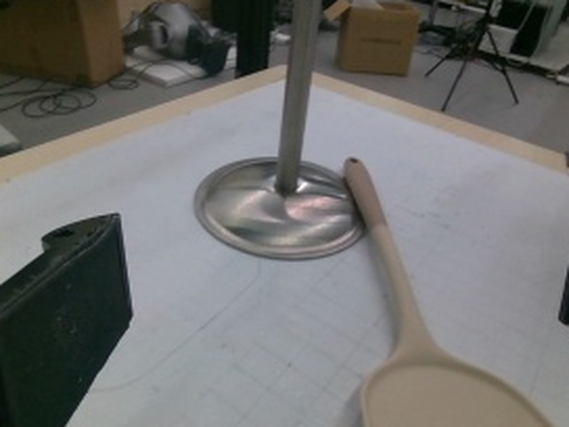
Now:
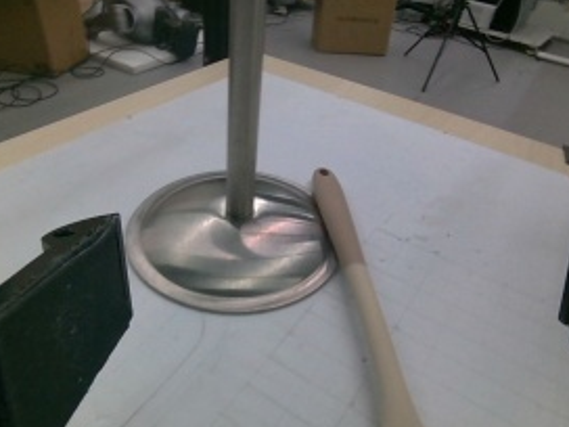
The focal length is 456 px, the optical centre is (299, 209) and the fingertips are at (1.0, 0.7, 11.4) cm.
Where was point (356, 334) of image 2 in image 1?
[380, 279]
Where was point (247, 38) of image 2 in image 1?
[304, 46]
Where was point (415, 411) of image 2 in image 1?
[425, 327]
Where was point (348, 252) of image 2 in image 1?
[374, 218]
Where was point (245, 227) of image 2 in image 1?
[289, 199]
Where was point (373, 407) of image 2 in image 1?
[392, 326]
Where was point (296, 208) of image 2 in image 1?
[329, 188]
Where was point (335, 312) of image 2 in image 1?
[363, 263]
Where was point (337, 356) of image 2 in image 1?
[364, 292]
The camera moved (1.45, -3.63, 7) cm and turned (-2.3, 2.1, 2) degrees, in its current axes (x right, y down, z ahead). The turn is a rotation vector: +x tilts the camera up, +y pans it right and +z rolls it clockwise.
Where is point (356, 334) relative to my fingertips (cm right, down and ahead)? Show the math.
In image 1: (380, 279)
Lens distortion: small
Corrected for the turn = (380, 279) rotated by (2.3, -2.1, -2) degrees = (365, 257)
Disparity in y = 257 − 334 = -77 px
Pixels from centre = 257 − 209 = 48 px
Depth = (focal length × move down − pixels from centre × move ahead) ÷ disparity = (456 × (-3.63) − 48 × 7) ÷ (-77) = (-1655.28 − 336) ÷ (-77) = -1991.28 ÷ (-77) = 25.9 cm
Right of the camera = (x − centre x) × depth ÷ focal length = (356 − 299) × 25.9 ÷ 456 = 3.2 cm
Down from the camera = (y − centre y) × depth ÷ focal length = (334 − 209) × 25.9 ÷ 456 = 7.1 cm
From the fingertips = (right, down, depth) − fingertips = (3.2, 7.1, 25.9) − (1.0, 0.7, 11.4) = (2.2, 6.4, 14.5) cm
Between the fingers? no
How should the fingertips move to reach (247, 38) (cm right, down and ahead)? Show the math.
In image 1: (304, 46)
Lens distortion: small
Corrected for the turn = (304, 46) rotated by (2.3, -2.1, -2) degrees = (281, 25)
Disparity in x = 281 − 247 = 34 px
Pixels from centre = 281 − 299 = -18 px
Depth = (focal length × move right − pixels from centre × move ahead) ÷ disparity = (456 × 1.45 − (-18) × 7) ÷ 34 = (661.2 − (-126)) ÷ 34 = 787.2 ÷ 34 = 23.2 cm
Right of the camera = (x − centre x) × depth ÷ focal length = (247 − 299) × 23.2 ÷ 456 = -2.6 cm
Down from the camera = (y − centre y) × depth ÷ focal length = (38 − 209) × 23.2 ÷ 456 = -8.7 cm
From the fingertips = (right, down, depth) − fingertips = (-2.6, -8.7, 23.2) − (1.0, 0.7, 11.4) = (-3.6, -9.4, 11.8) cm
Between the fingers? no
